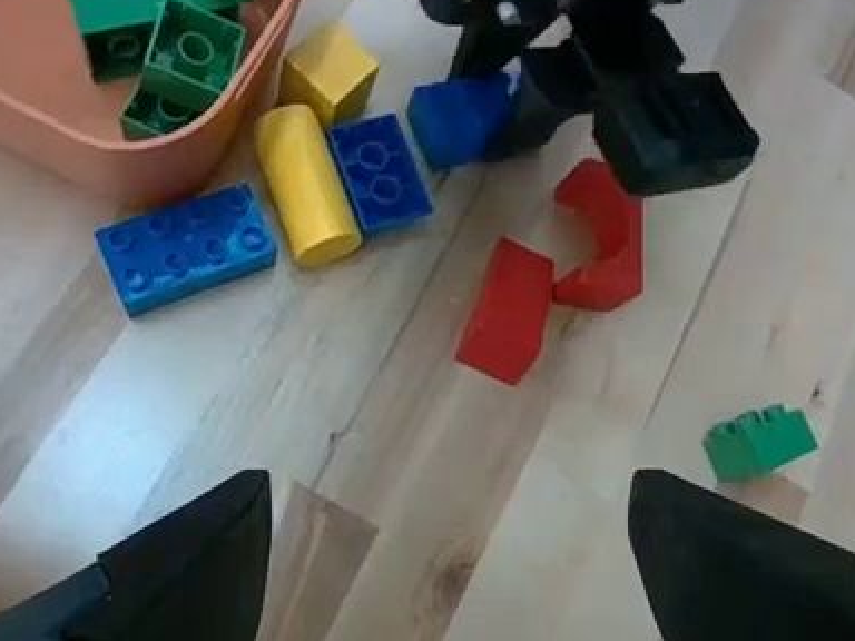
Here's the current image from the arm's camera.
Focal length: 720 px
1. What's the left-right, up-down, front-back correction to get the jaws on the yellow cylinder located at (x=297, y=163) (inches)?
1.8 to the left; 1.4 up; 8.1 forward
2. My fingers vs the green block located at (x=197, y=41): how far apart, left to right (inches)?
3.3 to the left
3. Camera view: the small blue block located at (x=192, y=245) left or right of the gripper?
left
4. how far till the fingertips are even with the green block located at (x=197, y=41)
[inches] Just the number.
8.1
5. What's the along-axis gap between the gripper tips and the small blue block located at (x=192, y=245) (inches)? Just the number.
7.4
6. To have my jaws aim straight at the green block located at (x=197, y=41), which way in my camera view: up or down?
up
